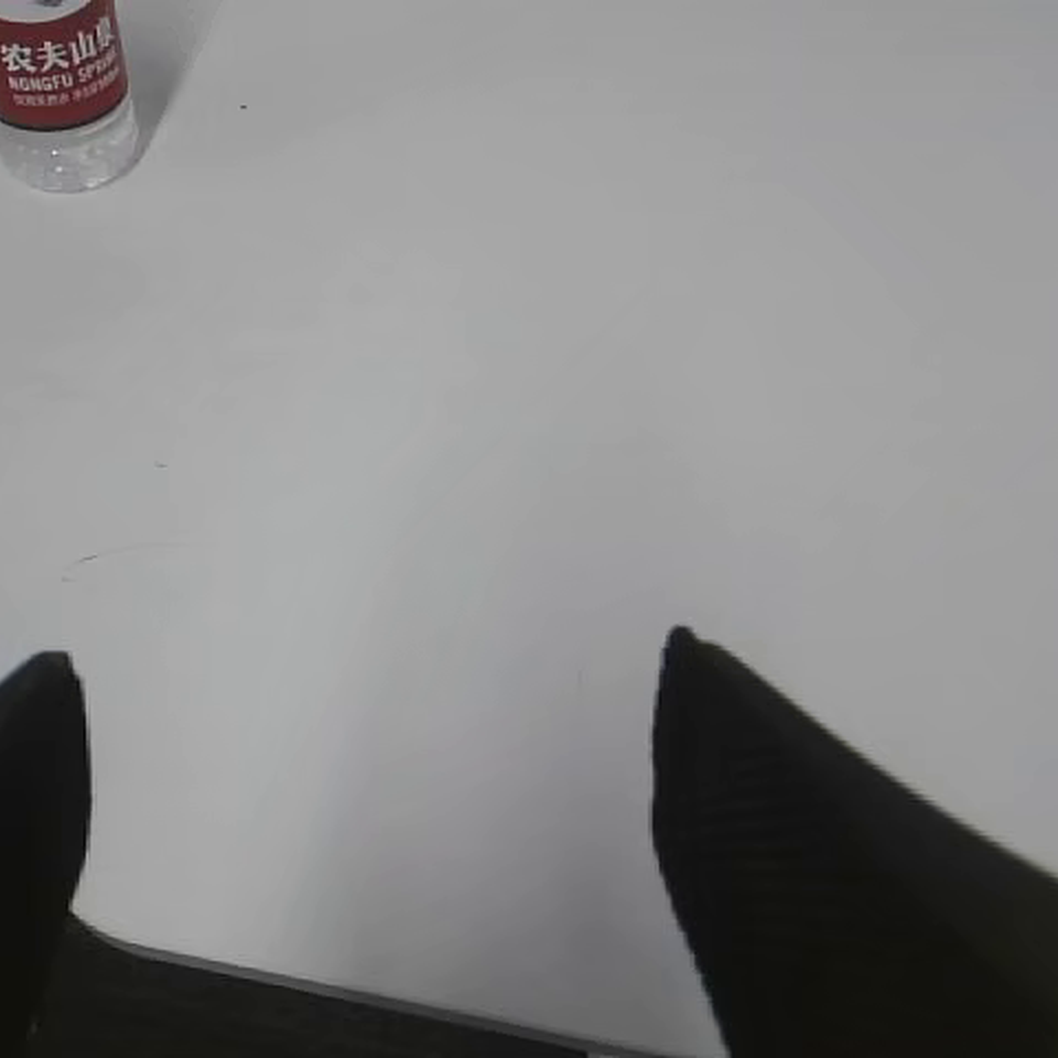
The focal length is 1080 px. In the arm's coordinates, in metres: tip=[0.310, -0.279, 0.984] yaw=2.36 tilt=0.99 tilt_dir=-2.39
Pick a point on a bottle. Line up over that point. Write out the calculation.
Bottle: at (49, 56)
Going straight down, the gripper lands at: (324, 988)
Error right in the image ≈ -0.110 m
Error up in the image ≈ 0.331 m
Image right, in the arm's axes = (cos(yaw), sin(yaw)) = (cos(2.36), sin(2.36)) = (-0.710, 0.704)
Image up, in the arm's axes = (-sin(yaw), cos(yaw)) = (-0.704, -0.710)
Move = error right * image right + error up * image up = -0.110 * (-0.710, 0.704) + 0.331 * (-0.704, -0.710) = (-0.155, -0.312) m
New position = tip + move = (0.310, -0.279) + (-0.155, -0.312) = (0.155, -0.591) m
Distance to move = sqrt((-0.155)^2 + (-0.312)^2) = 0.348 m
Lined up before moving (within 0.02 m)? 0.348 >= 0.02, so no
